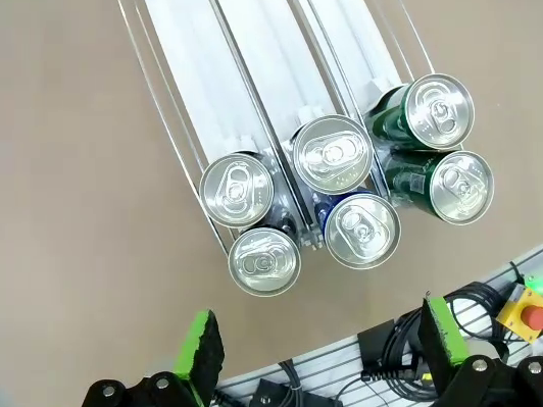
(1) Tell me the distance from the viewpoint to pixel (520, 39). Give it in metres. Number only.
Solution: 0.338
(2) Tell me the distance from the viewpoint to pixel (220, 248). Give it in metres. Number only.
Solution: 0.391
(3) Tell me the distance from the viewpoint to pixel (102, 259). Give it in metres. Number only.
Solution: 0.400
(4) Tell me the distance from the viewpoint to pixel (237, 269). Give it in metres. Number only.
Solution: 0.260
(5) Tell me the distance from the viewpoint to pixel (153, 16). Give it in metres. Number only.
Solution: 0.353
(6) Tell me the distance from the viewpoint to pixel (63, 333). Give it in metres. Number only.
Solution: 0.419
